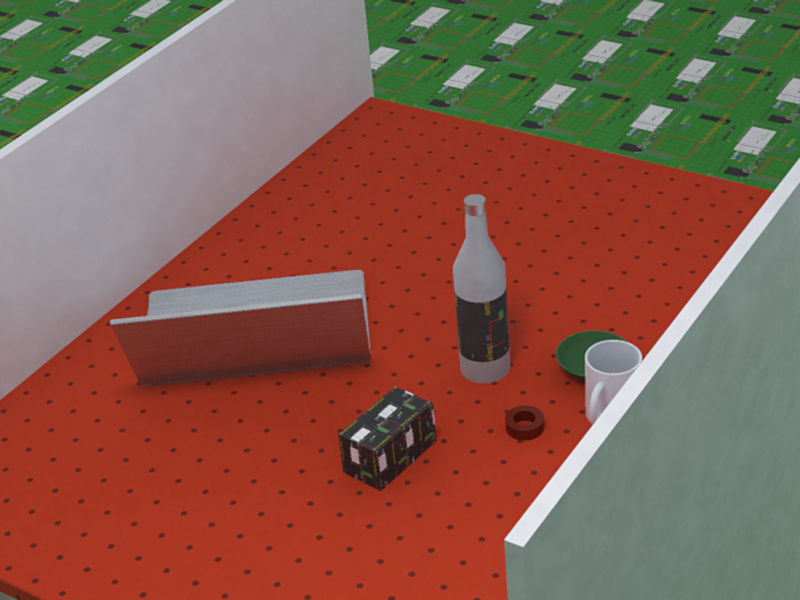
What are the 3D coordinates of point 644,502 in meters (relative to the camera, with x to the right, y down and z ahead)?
(0.268, 0.222, 1.732)

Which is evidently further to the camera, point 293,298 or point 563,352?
point 293,298

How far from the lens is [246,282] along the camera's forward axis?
2.614 m

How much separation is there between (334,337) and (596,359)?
38.6 cm

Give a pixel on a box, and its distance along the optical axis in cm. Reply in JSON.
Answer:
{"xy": [387, 438], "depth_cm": 217.2}

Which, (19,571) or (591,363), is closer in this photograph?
(19,571)

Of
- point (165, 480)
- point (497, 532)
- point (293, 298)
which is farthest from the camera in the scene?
point (293, 298)

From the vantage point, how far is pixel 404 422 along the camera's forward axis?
219.7 centimetres

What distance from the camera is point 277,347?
2.349 meters

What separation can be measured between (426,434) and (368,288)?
1.374 ft

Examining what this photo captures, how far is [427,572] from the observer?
6.762ft

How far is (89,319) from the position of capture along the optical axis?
2564mm

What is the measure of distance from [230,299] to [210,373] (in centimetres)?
20.2

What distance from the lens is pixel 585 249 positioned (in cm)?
263.2

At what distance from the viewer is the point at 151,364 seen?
7.742ft

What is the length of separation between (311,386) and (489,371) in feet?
0.892

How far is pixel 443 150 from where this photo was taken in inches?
115.44

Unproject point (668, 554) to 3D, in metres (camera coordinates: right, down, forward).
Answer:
(0.316, 0.300, 1.859)
